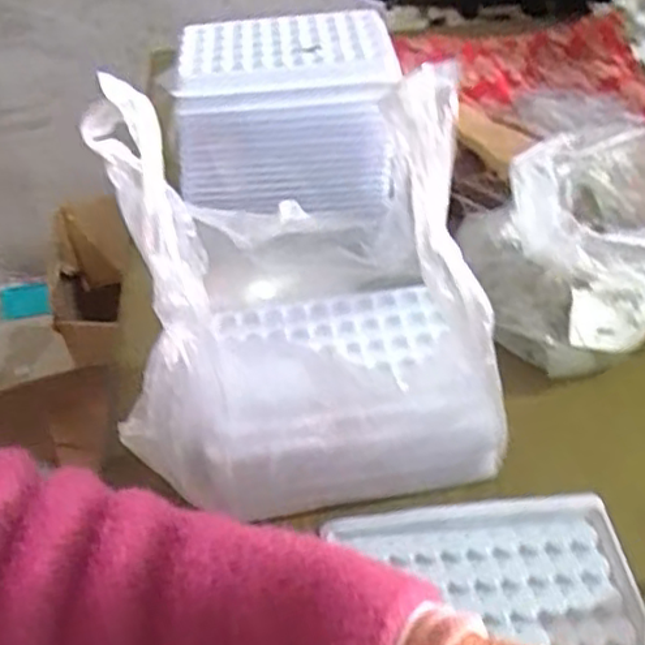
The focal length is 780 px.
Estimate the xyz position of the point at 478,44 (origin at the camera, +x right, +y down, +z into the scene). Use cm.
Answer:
(13.2, -23.3, 69.3)

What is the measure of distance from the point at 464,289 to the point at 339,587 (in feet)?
0.38

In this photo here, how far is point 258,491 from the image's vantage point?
0.34 m

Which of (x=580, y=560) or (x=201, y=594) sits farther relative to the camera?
(x=580, y=560)

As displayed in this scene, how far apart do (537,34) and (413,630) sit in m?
0.60

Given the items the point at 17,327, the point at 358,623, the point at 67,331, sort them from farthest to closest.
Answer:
1. the point at 17,327
2. the point at 67,331
3. the point at 358,623

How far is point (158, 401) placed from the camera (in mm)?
340

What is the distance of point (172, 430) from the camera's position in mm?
336

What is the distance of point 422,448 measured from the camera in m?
0.34

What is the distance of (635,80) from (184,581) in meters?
0.58

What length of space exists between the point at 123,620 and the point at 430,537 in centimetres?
16.2

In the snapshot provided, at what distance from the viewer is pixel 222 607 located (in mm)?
230

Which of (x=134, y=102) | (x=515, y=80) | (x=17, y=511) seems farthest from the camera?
(x=515, y=80)

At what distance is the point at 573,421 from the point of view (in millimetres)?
403

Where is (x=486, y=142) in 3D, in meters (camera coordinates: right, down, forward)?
(0.104, -0.113, 0.515)

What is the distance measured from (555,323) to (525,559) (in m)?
0.13

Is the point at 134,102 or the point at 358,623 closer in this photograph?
the point at 358,623

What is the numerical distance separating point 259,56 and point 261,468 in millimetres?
248

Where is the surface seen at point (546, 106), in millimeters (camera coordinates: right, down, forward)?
(172, -165, 628)

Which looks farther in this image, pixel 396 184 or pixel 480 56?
pixel 480 56

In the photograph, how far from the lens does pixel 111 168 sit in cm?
29.6

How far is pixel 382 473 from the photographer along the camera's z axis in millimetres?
351

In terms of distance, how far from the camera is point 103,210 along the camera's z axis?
4.023ft
